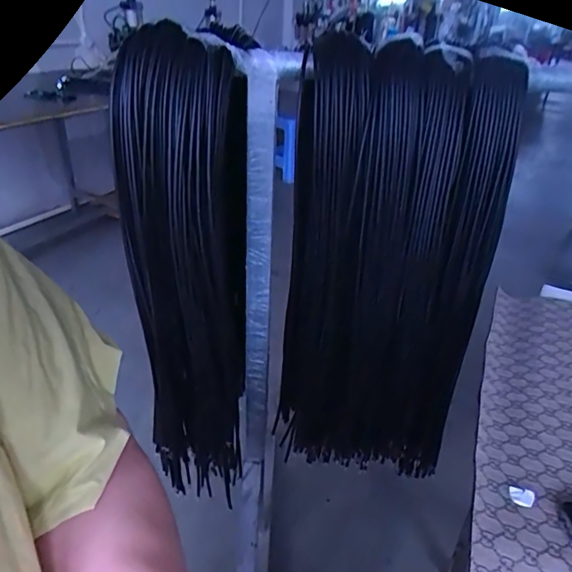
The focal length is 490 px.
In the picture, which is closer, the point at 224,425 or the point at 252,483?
the point at 224,425

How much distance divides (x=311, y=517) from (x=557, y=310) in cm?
75.8

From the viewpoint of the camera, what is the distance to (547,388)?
20.52 inches

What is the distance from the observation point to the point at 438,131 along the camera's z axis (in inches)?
21.38

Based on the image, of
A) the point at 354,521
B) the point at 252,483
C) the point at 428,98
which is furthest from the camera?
the point at 354,521

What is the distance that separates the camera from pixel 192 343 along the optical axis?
2.257 ft

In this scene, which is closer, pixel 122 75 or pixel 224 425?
pixel 122 75

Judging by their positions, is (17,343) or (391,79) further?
(391,79)

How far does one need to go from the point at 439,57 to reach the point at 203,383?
1.724ft

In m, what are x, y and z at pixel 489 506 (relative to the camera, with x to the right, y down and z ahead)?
(0.164, 0.177, 0.395)

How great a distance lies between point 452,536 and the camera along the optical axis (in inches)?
42.64

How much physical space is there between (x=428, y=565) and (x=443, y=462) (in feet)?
0.76

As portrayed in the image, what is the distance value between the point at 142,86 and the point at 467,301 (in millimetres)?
523

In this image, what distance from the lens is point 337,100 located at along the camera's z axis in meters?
0.57

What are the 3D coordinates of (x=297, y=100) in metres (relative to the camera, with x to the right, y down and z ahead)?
(0.014, -0.225, 0.595)

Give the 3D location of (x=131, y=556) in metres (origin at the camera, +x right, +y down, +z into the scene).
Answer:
(-0.072, 0.126, 0.230)

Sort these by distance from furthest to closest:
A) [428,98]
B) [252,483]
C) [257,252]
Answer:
[252,483] > [257,252] > [428,98]

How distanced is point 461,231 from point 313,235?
197 millimetres

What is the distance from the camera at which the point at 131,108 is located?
56.5 centimetres

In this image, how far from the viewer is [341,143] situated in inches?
23.16

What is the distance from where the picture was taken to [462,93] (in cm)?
52.5

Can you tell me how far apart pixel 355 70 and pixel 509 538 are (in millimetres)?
469

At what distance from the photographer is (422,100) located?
1.741 ft
